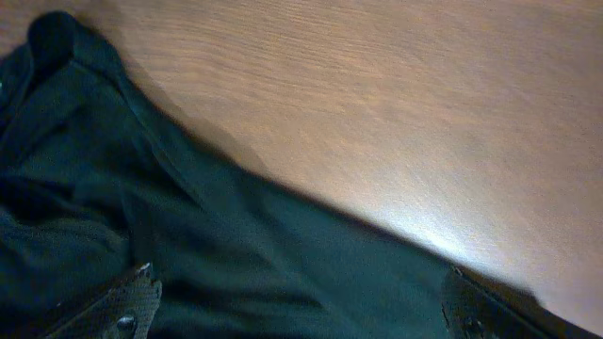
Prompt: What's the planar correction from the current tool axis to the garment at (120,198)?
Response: The alignment correction needed for the garment at (120,198) in the gripper's frame is 15.5 cm to the left and 6.1 cm down.

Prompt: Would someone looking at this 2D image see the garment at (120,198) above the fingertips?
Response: Yes.

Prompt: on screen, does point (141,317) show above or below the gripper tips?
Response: In the image, point (141,317) is below the gripper tips.

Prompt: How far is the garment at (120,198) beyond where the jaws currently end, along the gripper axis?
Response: 15.5 cm ahead.

